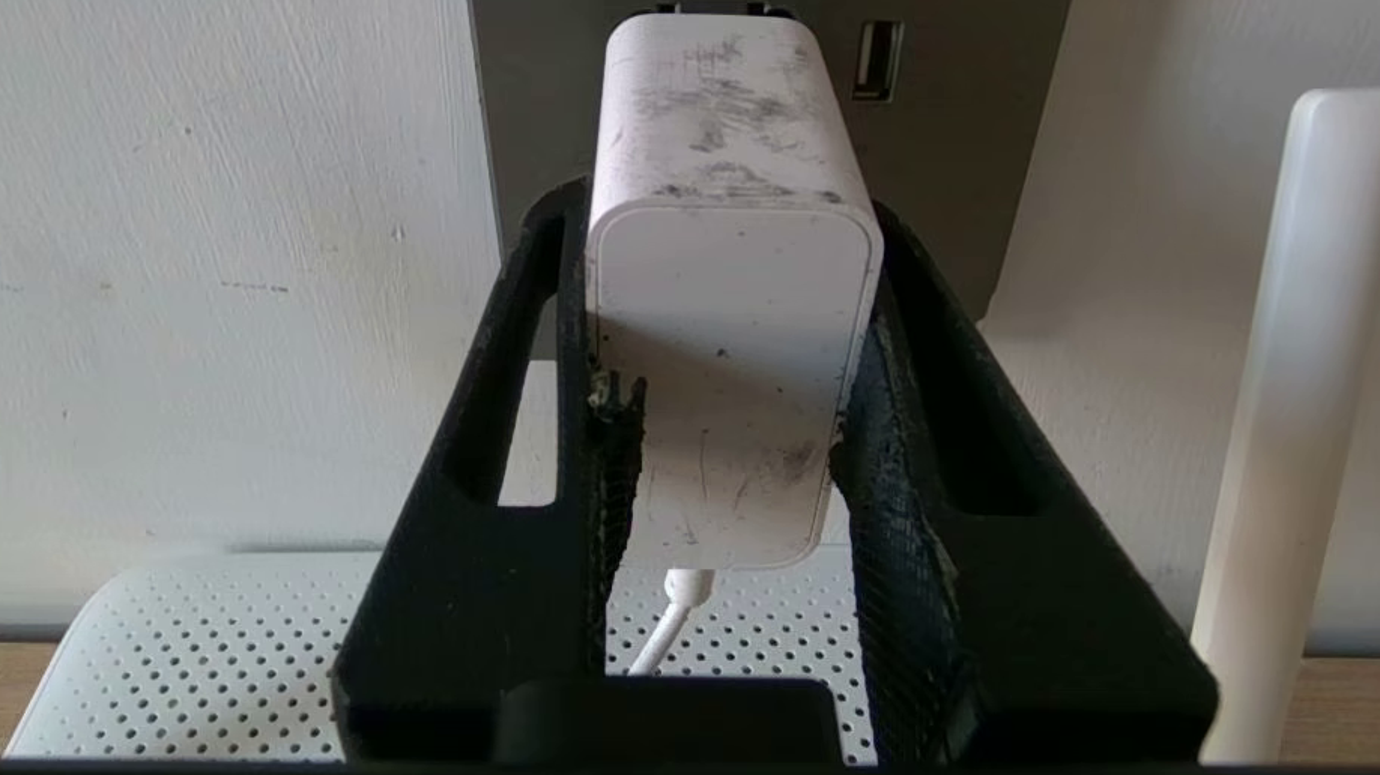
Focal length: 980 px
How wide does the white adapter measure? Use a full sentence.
The estimated width of the white adapter is 29 millimeters.

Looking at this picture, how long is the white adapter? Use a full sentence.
The estimated length of the white adapter is 70 millimeters.

